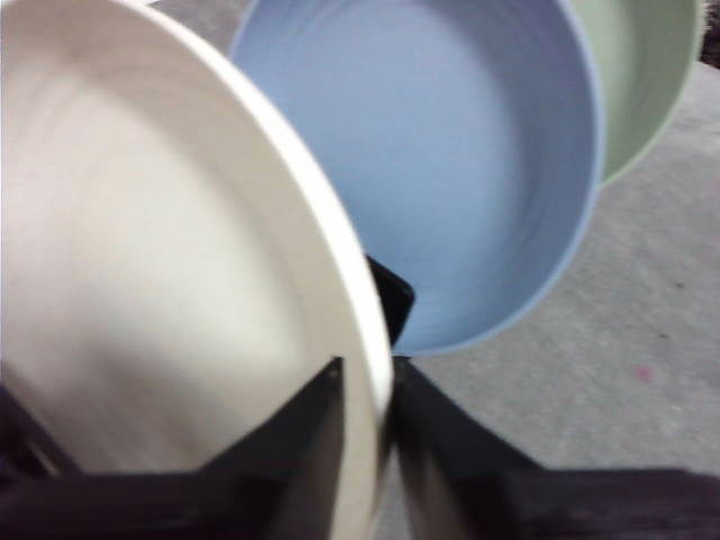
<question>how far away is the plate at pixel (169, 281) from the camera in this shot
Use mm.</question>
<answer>Around 178 mm.</answer>
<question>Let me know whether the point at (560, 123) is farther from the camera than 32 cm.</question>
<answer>No</answer>
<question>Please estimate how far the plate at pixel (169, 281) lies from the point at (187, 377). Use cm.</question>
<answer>My estimate is 3.5 cm.</answer>
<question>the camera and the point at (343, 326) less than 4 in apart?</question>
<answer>No</answer>
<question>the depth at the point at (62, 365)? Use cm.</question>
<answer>Roughly 20.7 cm.</answer>
